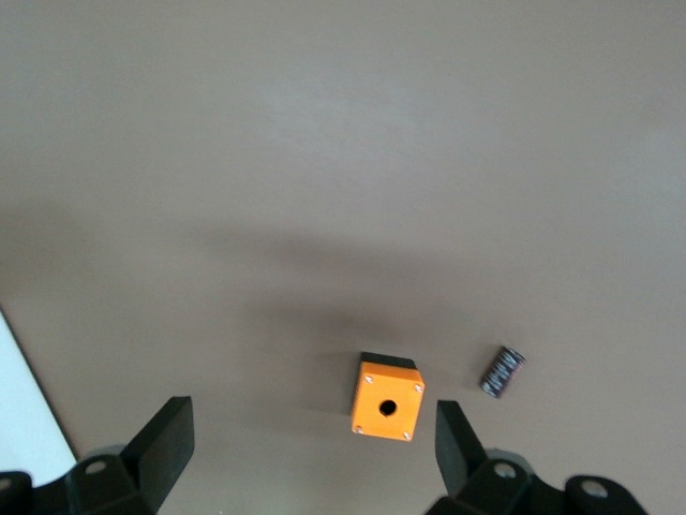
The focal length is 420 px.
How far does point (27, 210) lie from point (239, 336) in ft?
0.97

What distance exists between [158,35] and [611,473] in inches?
31.98

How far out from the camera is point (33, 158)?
483 mm

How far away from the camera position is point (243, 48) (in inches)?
18.22

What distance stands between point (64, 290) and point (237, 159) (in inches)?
10.84

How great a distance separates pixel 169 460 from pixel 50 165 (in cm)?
49.0

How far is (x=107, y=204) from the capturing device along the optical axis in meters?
0.49

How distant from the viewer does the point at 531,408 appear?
0.56 metres

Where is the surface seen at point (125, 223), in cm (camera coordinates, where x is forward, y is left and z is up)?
(50.0, 26.6, 4.3)

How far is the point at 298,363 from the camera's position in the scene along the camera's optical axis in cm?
53.9

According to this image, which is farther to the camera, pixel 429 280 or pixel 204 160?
pixel 429 280

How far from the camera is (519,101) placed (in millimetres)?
479

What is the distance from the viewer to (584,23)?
1.520ft

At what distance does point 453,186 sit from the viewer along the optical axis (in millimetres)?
497

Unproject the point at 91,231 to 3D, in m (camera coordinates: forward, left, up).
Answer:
(0.501, 0.309, 0.034)
